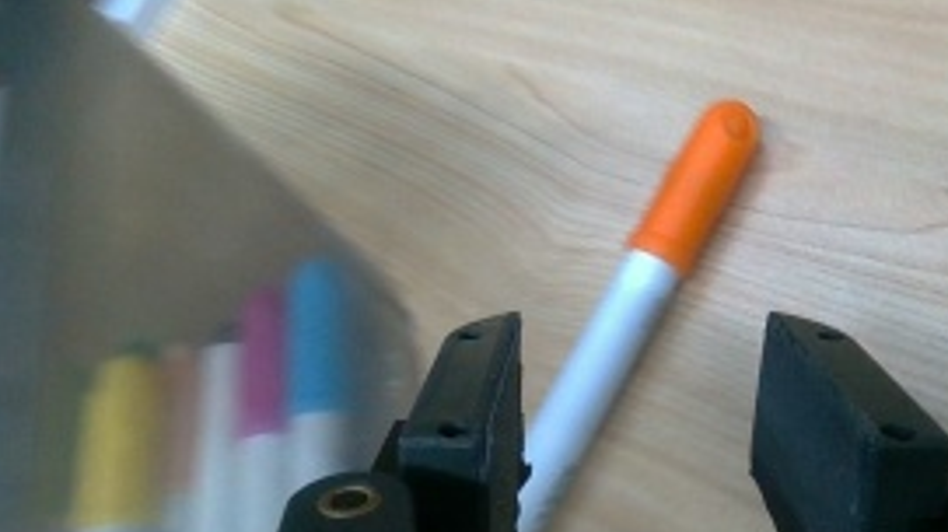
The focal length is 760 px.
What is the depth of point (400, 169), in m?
0.244
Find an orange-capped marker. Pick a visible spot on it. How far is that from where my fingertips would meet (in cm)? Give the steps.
Where the fingertips would meet: pixel (625, 390), depth ~ 11.2 cm
Orange-capped marker: pixel (631, 299), depth ~ 18.3 cm
Forward = object depth - fingertip depth = 18.3 - 11.2 = 7.1 cm
Right of the fingertips ~ 0.7 cm
Down from the fingertips ~ -1.8 cm
Distance = sqrt(forward**2 + right**2 + down**2) = sqrt(7.1**2 + 0.7**2 + (-1.8)**2) = 7.4 cm
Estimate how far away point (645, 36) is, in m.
0.225
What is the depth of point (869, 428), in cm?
7.5
